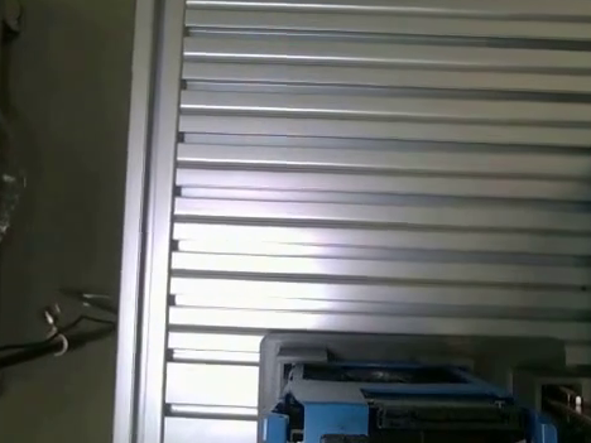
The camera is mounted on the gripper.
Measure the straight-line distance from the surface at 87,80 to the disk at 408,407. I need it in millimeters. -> Approximately 1276 mm.
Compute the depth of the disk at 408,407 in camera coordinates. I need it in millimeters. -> That's 201 mm.
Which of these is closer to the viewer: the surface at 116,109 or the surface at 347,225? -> Closer: the surface at 347,225
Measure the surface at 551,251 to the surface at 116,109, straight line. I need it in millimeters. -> Looks like 1129 mm.
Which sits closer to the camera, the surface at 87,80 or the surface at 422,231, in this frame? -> The surface at 422,231 is nearer the lens.
